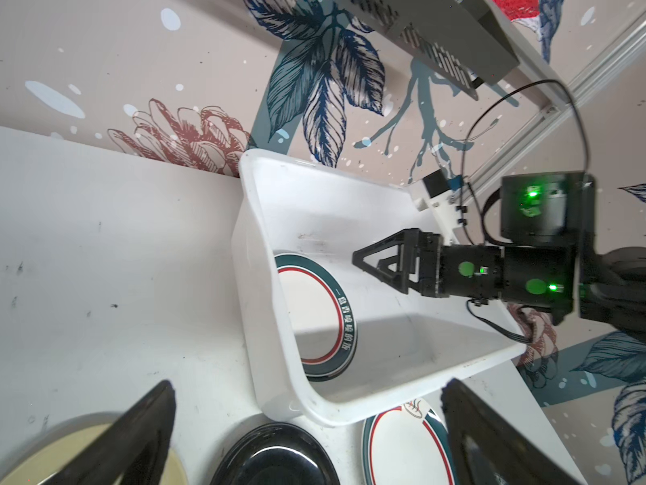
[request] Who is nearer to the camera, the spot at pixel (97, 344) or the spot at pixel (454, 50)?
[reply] The spot at pixel (97, 344).
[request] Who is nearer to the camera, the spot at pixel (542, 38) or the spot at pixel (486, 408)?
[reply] The spot at pixel (486, 408).
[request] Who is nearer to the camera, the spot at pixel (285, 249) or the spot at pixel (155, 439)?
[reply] The spot at pixel (155, 439).
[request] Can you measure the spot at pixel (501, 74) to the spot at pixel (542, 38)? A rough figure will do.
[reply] About 295mm.
